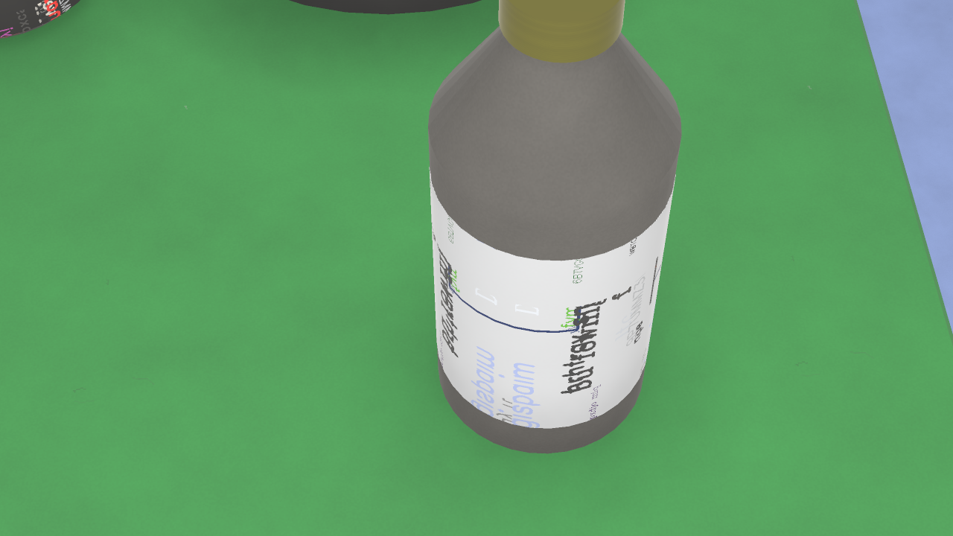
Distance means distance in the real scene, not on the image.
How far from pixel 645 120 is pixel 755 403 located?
13.5 centimetres

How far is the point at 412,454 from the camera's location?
18.02 inches

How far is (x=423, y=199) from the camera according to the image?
52.0 cm

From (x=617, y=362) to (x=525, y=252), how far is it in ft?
0.217

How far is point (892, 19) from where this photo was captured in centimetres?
145.8

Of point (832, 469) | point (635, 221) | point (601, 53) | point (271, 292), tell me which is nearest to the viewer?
point (601, 53)

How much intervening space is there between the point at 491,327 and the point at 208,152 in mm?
169

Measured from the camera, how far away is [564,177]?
0.364 meters

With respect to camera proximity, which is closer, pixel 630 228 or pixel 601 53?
pixel 601 53

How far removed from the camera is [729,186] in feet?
1.717

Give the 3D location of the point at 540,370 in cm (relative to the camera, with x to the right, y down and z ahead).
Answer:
(1.8, 2.9, 42.1)

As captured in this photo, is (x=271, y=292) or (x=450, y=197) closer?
(x=450, y=197)

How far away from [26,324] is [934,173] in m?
1.022

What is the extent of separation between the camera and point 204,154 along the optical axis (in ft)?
1.749

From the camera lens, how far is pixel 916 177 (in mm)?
1334

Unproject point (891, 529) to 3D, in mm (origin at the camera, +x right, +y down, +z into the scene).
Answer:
(123, 78, 442)

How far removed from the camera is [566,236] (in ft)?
1.223
